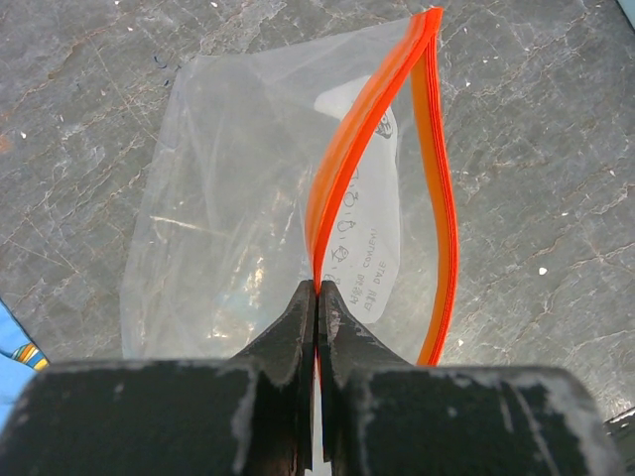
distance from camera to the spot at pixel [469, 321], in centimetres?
roughly 33.7 cm
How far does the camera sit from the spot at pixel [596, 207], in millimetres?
roughly 346 mm
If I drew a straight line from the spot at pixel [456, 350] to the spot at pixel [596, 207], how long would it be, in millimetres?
roughly 181 mm
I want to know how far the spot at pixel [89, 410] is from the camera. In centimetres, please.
roughly 3.1 cm
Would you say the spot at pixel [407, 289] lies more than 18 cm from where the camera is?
yep
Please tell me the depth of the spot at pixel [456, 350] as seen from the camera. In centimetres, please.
roughly 33.6 cm
